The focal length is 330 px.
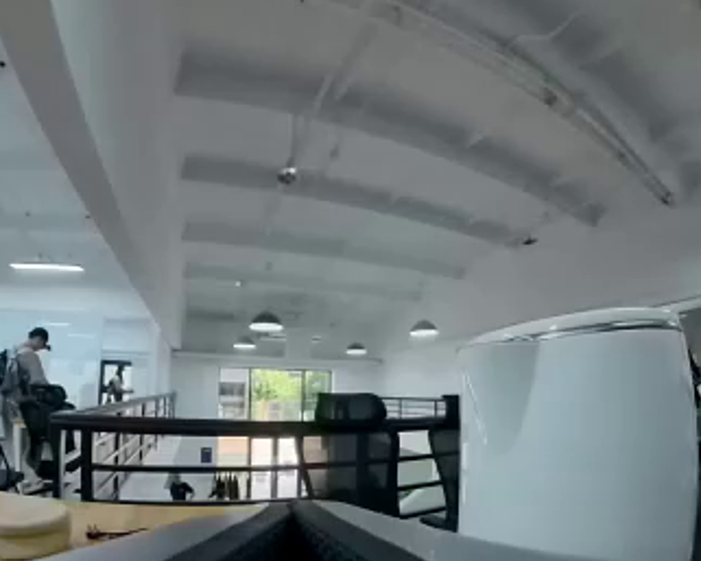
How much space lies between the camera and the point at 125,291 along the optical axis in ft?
16.462

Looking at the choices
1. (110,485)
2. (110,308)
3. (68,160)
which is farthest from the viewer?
(110,308)

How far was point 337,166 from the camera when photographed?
4.062 m

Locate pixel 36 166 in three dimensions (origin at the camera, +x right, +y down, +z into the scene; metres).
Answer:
(-3.771, -1.593, 2.948)

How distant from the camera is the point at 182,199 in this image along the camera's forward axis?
14.213 feet

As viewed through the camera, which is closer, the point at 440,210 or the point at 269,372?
the point at 440,210

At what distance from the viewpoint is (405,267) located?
6374 mm

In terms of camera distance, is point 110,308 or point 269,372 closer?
point 110,308

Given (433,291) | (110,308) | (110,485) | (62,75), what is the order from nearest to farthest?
(62,75), (110,485), (110,308), (433,291)

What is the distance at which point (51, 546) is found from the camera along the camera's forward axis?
418mm

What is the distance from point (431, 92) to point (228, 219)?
342.4cm

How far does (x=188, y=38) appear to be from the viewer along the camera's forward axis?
2.160 m

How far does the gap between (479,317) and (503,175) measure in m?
3.196

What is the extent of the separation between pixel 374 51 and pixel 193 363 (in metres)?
5.568

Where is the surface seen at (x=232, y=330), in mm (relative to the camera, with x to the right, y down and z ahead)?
(-2291, 955, 6075)

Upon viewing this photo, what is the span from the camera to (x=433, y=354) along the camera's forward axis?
22.386ft

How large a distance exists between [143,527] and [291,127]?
3.551m

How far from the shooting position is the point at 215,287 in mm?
5991

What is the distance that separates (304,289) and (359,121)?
3.918m

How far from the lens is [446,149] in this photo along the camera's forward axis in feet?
11.646

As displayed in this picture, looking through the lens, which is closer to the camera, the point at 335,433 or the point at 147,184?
the point at 335,433

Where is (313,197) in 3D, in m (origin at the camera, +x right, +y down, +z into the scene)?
(-0.480, -1.122, 4.406)

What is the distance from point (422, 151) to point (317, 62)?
1652 mm
